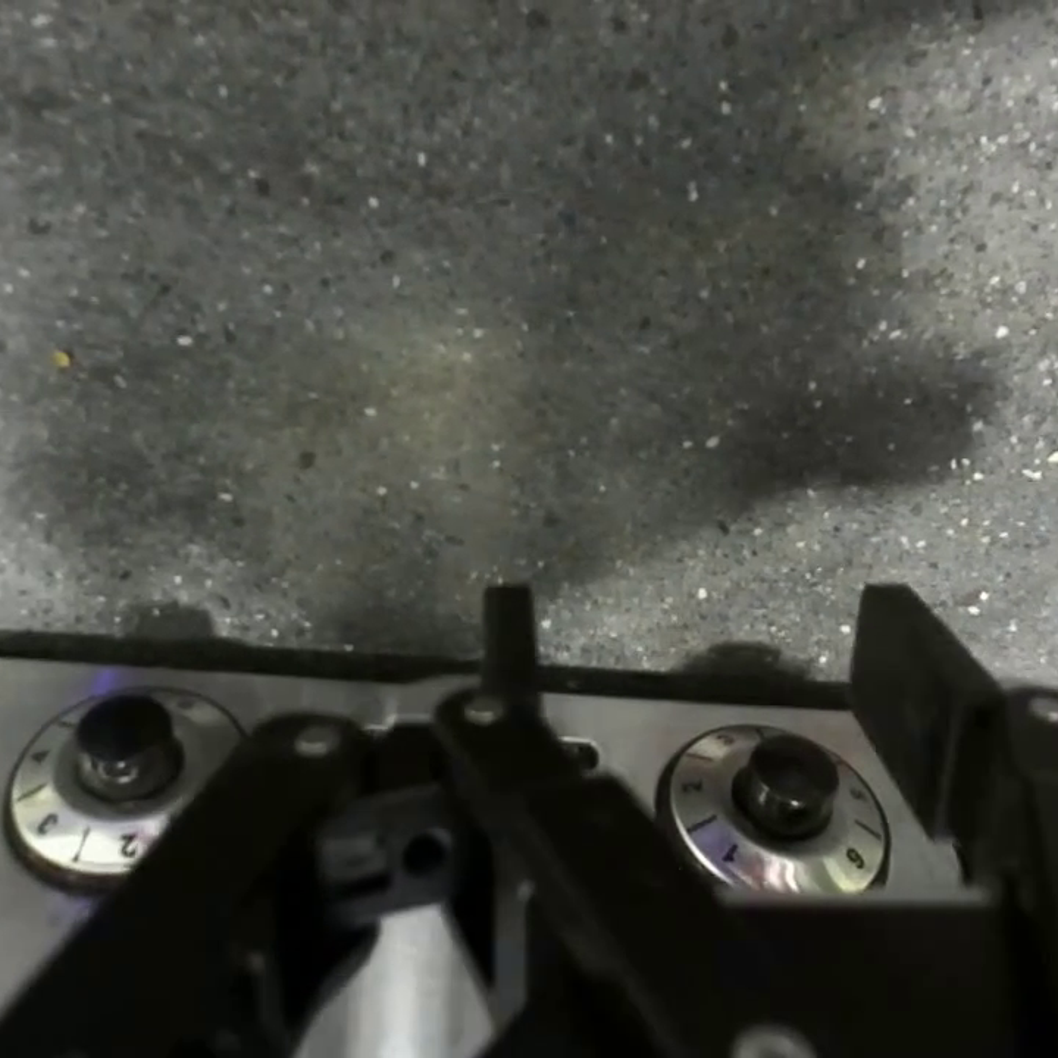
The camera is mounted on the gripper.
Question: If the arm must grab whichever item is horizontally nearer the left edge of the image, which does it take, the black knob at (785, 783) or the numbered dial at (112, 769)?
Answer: The numbered dial

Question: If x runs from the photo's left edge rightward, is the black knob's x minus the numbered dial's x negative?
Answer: No

